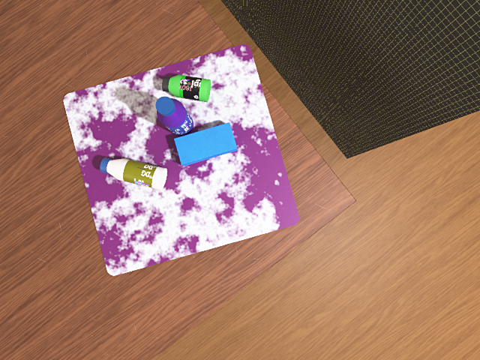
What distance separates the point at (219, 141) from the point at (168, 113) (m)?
0.140

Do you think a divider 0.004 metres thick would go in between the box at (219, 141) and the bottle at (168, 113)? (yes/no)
Yes.

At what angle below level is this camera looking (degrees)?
87

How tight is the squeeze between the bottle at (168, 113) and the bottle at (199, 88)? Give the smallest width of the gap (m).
0.024

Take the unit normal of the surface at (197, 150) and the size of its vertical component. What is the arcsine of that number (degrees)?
90

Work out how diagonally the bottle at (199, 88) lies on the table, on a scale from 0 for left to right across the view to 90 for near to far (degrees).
9

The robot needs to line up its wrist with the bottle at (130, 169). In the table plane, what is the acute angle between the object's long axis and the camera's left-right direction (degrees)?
13

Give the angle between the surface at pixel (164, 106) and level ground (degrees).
0

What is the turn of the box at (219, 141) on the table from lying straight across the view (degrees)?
16

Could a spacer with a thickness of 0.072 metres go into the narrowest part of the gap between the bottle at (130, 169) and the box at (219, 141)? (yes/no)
No.

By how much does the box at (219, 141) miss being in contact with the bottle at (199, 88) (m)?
0.055

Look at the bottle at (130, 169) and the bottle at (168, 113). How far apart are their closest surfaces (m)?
0.072

